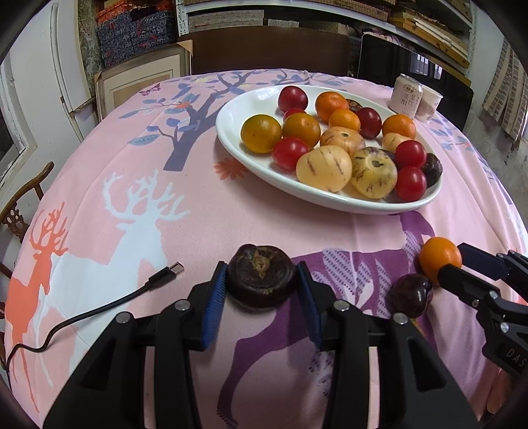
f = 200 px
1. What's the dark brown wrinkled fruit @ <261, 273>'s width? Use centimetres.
3.6 centimetres.
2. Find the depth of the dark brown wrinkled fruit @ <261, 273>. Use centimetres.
10.7 centimetres.
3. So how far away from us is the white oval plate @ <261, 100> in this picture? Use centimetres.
24.0 centimetres.
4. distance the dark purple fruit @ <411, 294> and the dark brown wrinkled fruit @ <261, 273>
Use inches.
3.8 inches.
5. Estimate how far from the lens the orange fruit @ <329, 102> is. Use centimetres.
21.0 centimetres.
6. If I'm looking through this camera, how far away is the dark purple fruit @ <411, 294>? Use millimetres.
95 millimetres.
